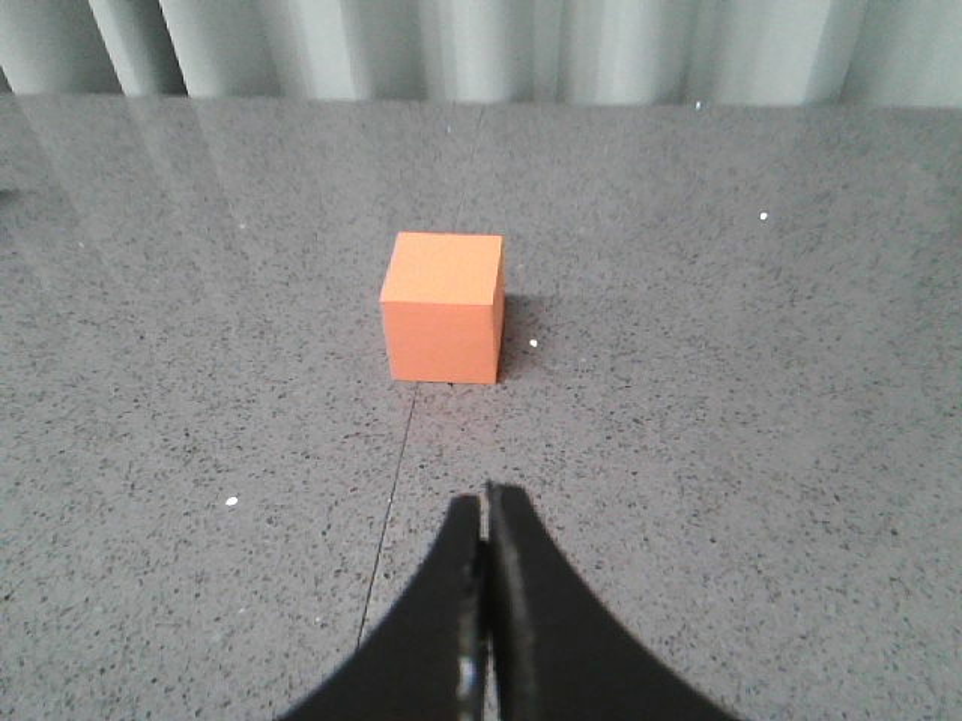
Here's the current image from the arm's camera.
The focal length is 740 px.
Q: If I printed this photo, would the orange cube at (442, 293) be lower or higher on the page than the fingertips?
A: The orange cube at (442, 293) is higher in the photo.
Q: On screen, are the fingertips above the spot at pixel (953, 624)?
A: Yes.
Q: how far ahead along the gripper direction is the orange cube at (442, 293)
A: 274 millimetres more.
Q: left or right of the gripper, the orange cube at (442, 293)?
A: Left, that's it.
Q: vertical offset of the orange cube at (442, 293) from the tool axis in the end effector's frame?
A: Move the gripper 41 millimetres down.
